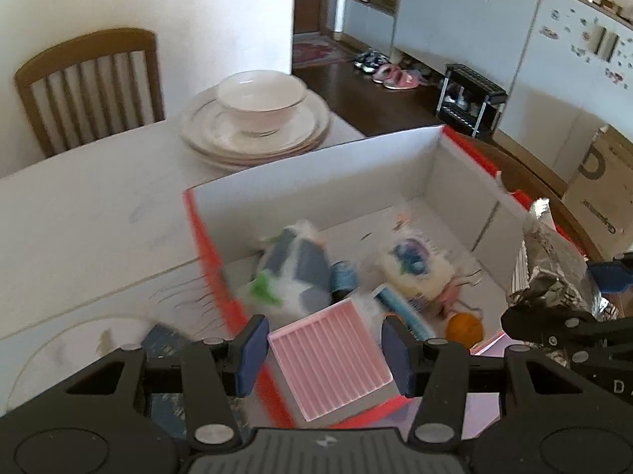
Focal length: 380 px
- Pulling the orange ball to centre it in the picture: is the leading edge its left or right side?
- Left
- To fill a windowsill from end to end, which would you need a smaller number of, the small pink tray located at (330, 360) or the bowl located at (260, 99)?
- The bowl
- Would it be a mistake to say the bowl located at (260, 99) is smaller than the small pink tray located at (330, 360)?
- Yes
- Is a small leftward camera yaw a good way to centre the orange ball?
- No
